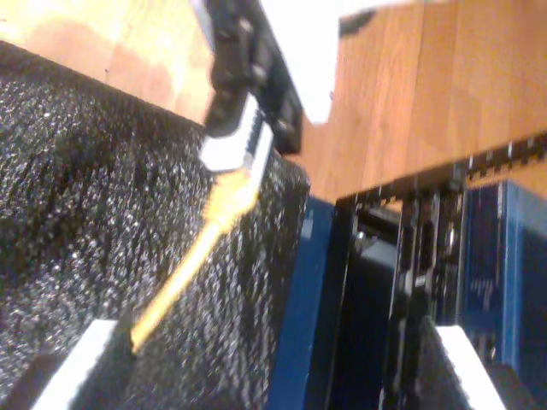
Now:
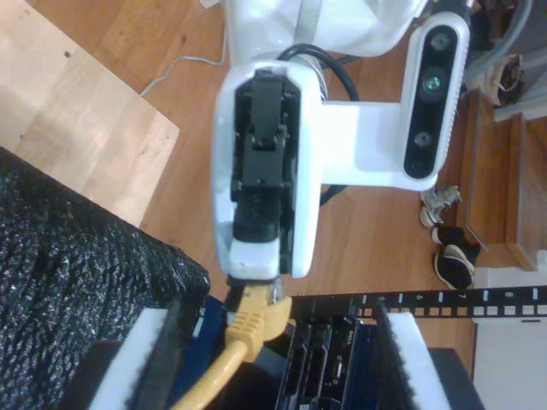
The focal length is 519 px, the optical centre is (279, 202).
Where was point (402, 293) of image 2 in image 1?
[509, 143]
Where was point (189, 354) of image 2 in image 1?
[303, 252]
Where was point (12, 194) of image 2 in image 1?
[99, 114]
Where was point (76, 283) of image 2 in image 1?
[177, 189]
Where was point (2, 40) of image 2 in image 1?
out of view
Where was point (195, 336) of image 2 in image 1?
[306, 234]
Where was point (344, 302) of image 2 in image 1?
[449, 169]
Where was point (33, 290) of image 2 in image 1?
[139, 200]
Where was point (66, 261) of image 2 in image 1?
[164, 171]
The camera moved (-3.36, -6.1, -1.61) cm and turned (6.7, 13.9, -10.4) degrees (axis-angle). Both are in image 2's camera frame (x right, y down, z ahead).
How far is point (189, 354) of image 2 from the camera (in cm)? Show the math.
Match in image 1: (303, 252)
Lens distortion: small
Without the rotation = (303, 252) rotated by (-6.7, -13.9, 10.4) degrees = (160, 308)
Disparity in y = 308 − 354 = -46 px
Pixels from centre = 308 − 202 = 106 px
Depth = (focal length × move down − pixels from centre × move ahead) / disparity = (519 × (-6.1) − 106 × (-1.61)) / (-46) = (-3165.9 − (-170.66)) / (-46) = -2995.24 / (-46) = 65.1 cm
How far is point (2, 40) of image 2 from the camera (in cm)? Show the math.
Match in image 1: out of view, so can't triangulate
Depth by eye ≈ 58.2 cm
